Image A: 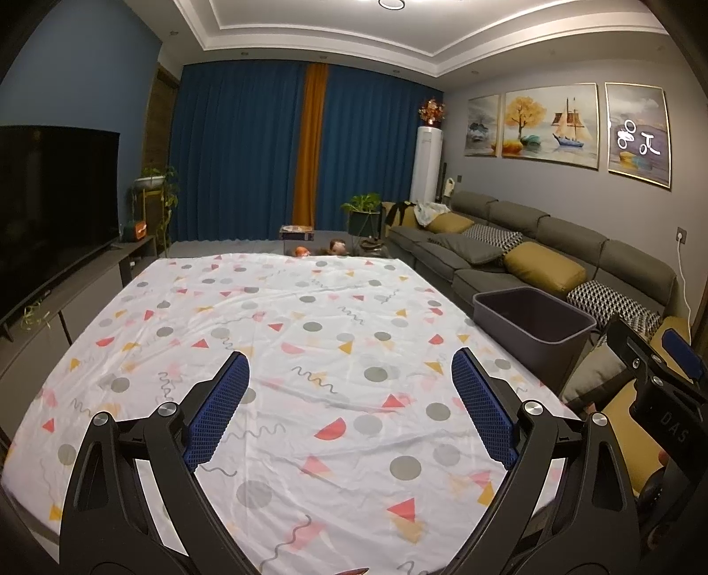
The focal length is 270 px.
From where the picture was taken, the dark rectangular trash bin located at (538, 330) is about 2 feet away.
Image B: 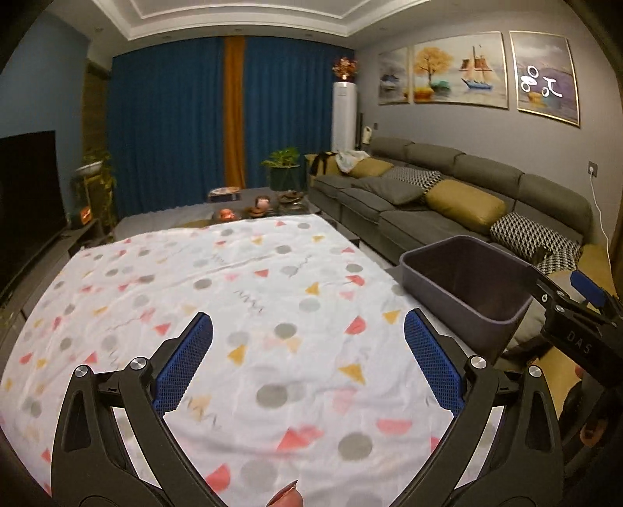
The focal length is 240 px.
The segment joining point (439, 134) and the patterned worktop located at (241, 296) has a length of 8 feet.
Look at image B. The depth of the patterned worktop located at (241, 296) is 1 foot.
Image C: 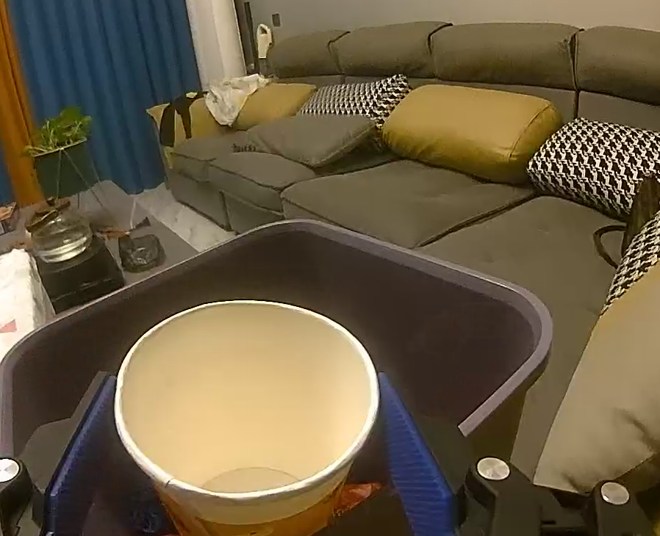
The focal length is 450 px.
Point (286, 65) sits 8 feet from the camera.
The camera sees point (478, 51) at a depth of 5 feet.
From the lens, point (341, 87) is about 7 feet away.
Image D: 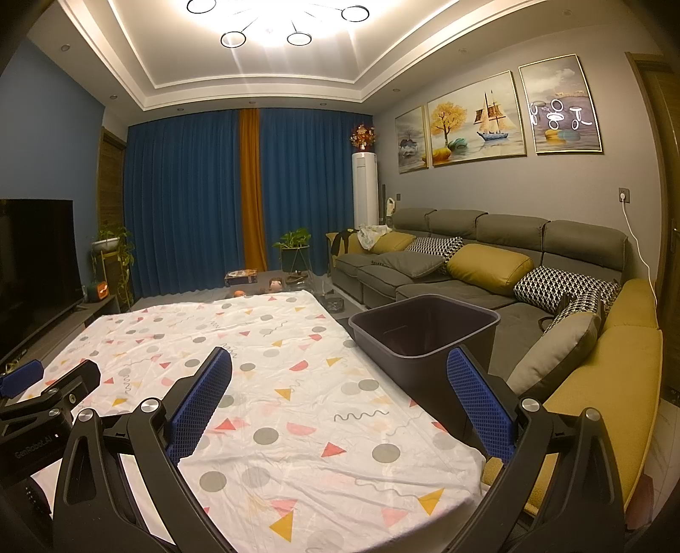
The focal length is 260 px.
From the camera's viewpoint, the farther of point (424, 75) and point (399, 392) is point (424, 75).
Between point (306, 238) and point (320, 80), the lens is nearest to point (306, 238).
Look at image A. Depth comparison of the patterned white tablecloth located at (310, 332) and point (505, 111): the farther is point (505, 111).
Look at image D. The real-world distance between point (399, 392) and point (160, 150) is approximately 12 feet.
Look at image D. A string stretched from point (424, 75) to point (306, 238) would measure 8 feet.
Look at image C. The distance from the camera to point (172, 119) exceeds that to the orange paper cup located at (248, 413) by 8 feet.
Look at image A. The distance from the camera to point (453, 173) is 11 feet.
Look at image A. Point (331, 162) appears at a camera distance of 11 feet.
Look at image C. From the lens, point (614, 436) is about 1 foot away.
